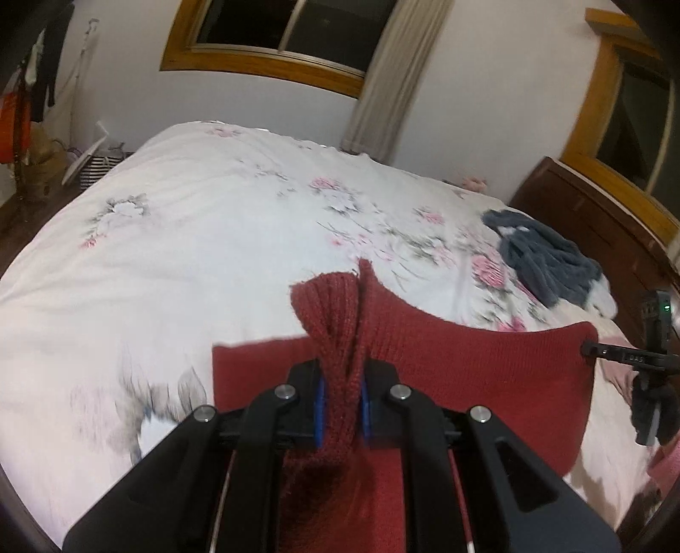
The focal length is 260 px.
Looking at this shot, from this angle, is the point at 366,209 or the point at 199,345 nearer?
the point at 199,345

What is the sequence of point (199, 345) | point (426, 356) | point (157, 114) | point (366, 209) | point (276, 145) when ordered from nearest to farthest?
point (426, 356), point (199, 345), point (366, 209), point (276, 145), point (157, 114)

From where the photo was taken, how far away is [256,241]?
0.496m

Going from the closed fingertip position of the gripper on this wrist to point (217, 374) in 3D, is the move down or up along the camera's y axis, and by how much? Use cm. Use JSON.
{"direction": "down", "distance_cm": 6.9}

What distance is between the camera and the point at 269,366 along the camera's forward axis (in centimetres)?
27.4

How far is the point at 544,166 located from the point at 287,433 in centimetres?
200.4

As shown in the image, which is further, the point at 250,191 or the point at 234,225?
the point at 250,191

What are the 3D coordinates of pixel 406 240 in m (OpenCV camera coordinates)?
(0.179, -0.105, 0.699)

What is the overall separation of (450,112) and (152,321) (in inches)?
75.54

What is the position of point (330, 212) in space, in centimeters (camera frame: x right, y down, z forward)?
(-3.0, -18.2, 69.4)

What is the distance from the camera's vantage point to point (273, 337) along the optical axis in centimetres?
33.8

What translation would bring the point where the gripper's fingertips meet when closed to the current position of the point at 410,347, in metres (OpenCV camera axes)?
(0.038, 0.003, 0.007)

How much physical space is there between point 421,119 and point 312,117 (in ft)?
2.372

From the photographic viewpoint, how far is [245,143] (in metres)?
0.875

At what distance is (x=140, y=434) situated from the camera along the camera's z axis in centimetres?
16.1

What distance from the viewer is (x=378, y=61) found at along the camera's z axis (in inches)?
46.46

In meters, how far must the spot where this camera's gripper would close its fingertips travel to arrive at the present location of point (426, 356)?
0.049

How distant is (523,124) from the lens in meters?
1.324

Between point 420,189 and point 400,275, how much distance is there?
69.8 cm

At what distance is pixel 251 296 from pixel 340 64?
1707 millimetres

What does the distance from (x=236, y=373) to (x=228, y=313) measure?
0.107m

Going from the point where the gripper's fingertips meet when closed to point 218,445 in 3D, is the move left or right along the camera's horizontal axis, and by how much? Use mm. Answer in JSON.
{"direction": "left", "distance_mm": 34}

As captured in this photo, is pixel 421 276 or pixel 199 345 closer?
pixel 199 345

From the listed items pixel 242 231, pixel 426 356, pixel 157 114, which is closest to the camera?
pixel 426 356

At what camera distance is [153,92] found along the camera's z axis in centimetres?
112.2

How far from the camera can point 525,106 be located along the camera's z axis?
1.241 metres

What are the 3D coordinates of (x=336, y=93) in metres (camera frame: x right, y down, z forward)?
(-0.028, -1.210, 1.396)
